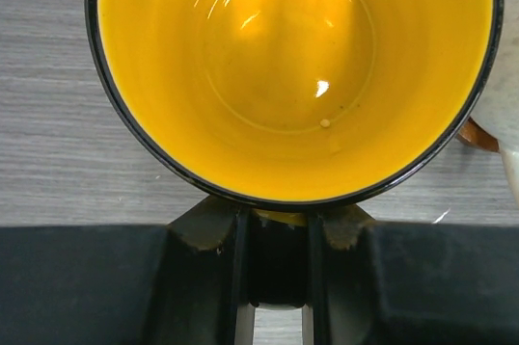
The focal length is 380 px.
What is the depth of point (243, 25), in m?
0.134
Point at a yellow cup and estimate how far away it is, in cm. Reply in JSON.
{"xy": [294, 39], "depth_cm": 13.7}
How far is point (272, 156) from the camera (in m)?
0.112
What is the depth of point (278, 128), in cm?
13.4
